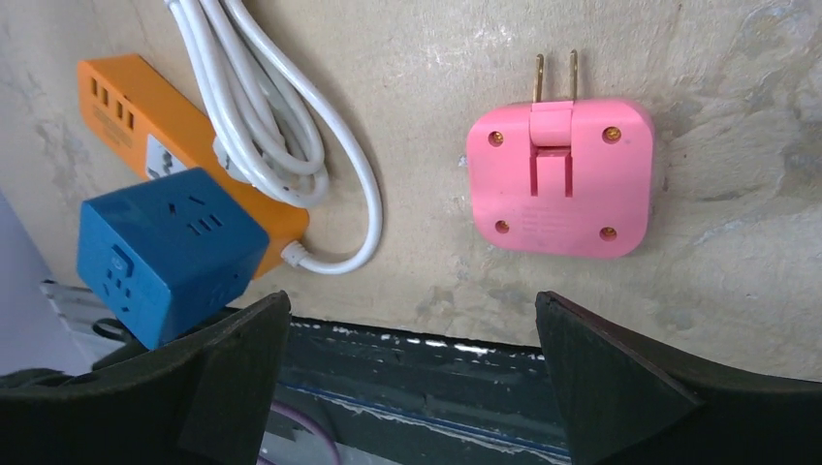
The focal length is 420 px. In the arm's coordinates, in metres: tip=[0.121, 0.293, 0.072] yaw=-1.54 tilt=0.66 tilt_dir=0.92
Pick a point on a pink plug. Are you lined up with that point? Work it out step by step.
Pink plug: pixel (560, 154)
Spot straight below the gripper: (485, 246)
Offset right in the image ≈ 0.033 m
Offset up in the image ≈ 0.050 m
Image right, in the arm's axes = (cos(yaw), sin(yaw)) = (cos(-1.54), sin(-1.54)) = (0.031, -1.000)
Image up, in the arm's axes = (-sin(yaw), cos(yaw)) = (1.000, 0.031)
Move = offset right × image right + offset up × image up = 0.033 × (0.031, -1.000) + 0.050 × (1.000, 0.031) = (0.051, -0.031) m
New position = tip + move = (0.121, 0.293) + (0.051, -0.031) = (0.172, 0.262) m
Length of the move = √(0.051² + (-0.031)²) = 0.060 m
Lined up (within 0.02 m)? 0.060 ≥ 0.02, so no
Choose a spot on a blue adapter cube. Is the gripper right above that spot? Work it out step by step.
Blue adapter cube: pixel (173, 246)
Spot straight below the gripper: (485, 246)
Offset right in the image ≈ -0.116 m
Offset up in the image ≈ 0.005 m
Image right, in the arm's axes = (cos(yaw), sin(yaw)) = (cos(-1.54), sin(-1.54)) = (0.031, -1.000)
Image up, in the arm's axes = (-sin(yaw), cos(yaw)) = (1.000, 0.031)
Move = offset right × image right + offset up × image up = -0.116 × (0.031, -1.000) + 0.005 × (1.000, 0.031) = (0.001, 0.116) m
New position = tip + move = (0.121, 0.293) + (0.001, 0.116) = (0.122, 0.409) m
Length of the move = √(0.001² + 0.116²) = 0.116 m
Lined up (within 0.02 m)? 0.116 ≥ 0.02, so no
